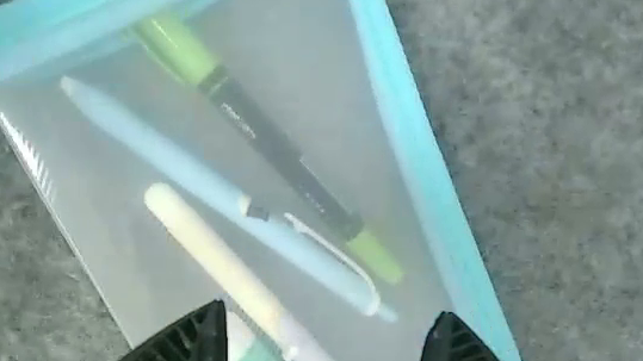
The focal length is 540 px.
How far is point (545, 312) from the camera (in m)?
0.215
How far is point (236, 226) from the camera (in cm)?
19.7
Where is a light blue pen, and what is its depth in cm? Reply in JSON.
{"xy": [289, 236], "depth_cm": 20.0}
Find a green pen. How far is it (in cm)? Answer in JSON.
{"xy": [167, 38], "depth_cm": 18.4}
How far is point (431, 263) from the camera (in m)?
0.207
